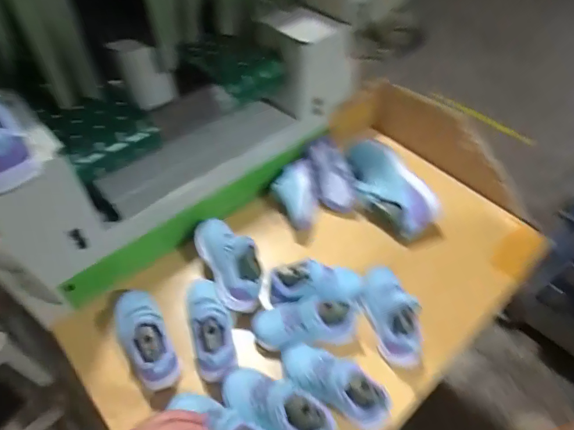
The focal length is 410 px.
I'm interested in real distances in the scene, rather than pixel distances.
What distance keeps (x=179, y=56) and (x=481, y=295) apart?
693mm

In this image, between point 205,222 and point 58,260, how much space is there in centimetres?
24.6

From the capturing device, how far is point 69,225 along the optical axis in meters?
0.569

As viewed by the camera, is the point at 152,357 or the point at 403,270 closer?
the point at 152,357

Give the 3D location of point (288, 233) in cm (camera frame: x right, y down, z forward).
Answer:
(0.3, 3.7, 80.7)

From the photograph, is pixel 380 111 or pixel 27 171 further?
pixel 380 111

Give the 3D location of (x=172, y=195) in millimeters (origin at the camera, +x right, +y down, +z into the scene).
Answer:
(-197, -34, 701)

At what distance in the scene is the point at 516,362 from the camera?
130.3 cm

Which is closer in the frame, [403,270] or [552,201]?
[403,270]

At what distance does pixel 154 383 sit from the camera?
59.1cm

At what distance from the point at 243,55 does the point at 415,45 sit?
6.130 feet

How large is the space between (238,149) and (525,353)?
116.0 centimetres

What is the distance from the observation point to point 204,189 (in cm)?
72.5

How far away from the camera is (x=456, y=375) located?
137.8 centimetres

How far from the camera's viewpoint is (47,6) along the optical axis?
0.572m

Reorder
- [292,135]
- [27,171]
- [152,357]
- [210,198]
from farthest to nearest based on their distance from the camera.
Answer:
[292,135] → [210,198] → [152,357] → [27,171]

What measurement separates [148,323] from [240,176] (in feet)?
0.997

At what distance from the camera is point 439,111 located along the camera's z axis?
2.922ft

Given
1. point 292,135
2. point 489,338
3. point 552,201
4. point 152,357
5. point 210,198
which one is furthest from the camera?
point 552,201

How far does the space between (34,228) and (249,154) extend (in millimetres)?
389

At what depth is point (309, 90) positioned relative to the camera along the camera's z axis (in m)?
0.792

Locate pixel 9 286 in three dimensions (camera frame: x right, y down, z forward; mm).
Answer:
(-384, 99, 565)

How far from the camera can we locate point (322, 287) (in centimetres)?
65.7
